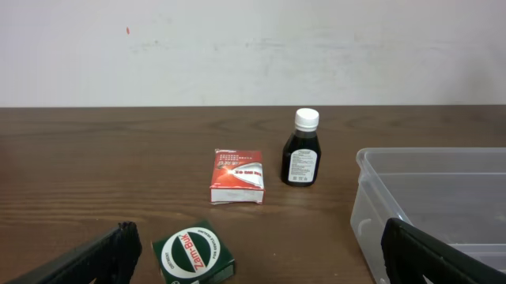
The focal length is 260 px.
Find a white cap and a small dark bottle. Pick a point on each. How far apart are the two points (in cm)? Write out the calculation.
White cap: pixel (306, 115), depth ≈ 32.6 cm
Small dark bottle: pixel (301, 150), depth ≈ 34.1 cm
Gap in the image plane ≈ 4.5 cm
Depth gap = 34.1 - 32.6 = 1.5 cm
Total distance = √(gap in the image plane² + depth gap²) = √(4.5² + 1.5²) = 4.7 cm
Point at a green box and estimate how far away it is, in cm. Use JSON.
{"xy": [194, 255], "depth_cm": 24.2}
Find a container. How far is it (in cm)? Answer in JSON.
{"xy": [432, 186], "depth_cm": 29.6}
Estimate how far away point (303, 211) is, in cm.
33.2
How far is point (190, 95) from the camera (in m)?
0.59
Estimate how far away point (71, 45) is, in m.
0.51
